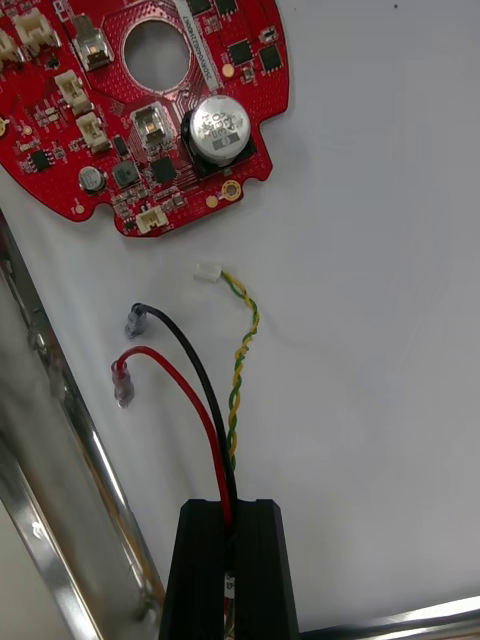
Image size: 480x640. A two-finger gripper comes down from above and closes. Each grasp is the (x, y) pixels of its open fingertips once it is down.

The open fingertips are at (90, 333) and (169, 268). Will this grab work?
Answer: No

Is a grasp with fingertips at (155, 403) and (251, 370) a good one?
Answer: Yes

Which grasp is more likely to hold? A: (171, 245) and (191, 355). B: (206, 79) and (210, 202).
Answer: B

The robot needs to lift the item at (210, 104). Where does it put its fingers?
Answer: [[140, 113], [277, 167]]

